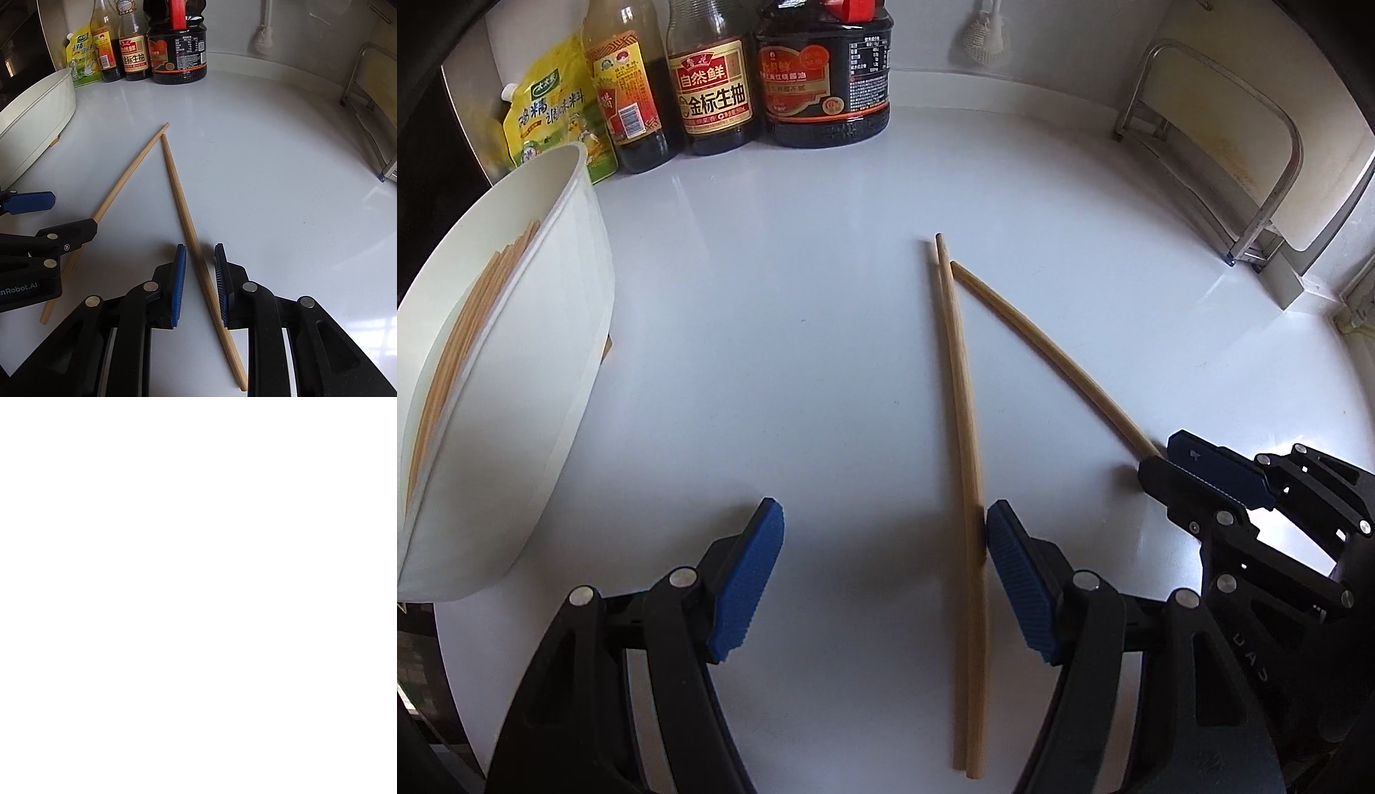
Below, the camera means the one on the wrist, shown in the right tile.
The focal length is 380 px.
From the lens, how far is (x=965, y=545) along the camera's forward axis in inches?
4.76

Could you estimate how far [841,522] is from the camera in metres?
0.123

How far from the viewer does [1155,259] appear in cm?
19.5

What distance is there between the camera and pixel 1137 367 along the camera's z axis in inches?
6.11

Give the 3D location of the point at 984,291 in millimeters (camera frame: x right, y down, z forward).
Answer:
(46, -54, 163)

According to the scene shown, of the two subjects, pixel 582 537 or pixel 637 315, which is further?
pixel 637 315

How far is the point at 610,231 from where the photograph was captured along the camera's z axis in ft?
0.626

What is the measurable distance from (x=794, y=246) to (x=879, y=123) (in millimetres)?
150

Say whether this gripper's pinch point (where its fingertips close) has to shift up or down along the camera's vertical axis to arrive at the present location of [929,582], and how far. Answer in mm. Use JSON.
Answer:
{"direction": "down", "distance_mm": 23}

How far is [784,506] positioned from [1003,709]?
0.109 m

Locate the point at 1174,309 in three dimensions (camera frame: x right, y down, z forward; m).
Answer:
(0.180, -0.062, 0.176)

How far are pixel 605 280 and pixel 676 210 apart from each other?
94mm

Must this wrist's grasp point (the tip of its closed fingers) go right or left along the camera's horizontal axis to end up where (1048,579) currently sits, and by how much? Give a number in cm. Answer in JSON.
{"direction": "right", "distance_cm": 3.8}

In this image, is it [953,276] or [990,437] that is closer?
[990,437]

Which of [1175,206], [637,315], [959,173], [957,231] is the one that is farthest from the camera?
[1175,206]

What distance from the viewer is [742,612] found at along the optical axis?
7.6 cm

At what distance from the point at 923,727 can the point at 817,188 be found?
27.3 centimetres

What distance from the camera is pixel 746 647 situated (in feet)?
0.336

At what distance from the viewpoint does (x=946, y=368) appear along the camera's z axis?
149mm

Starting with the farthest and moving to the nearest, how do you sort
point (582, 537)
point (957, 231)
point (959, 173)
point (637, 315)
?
point (959, 173)
point (957, 231)
point (637, 315)
point (582, 537)

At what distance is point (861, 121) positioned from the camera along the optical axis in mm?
214

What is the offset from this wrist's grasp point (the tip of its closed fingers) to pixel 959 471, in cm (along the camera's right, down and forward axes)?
(2.7, -1.2, 0.2)

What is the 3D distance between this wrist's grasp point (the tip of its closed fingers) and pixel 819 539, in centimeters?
2.6

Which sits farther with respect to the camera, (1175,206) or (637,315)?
(1175,206)

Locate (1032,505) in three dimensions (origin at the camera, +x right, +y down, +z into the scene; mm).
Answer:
(54, 35, 127)

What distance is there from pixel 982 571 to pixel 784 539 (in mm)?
68

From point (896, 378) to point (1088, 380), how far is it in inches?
3.34
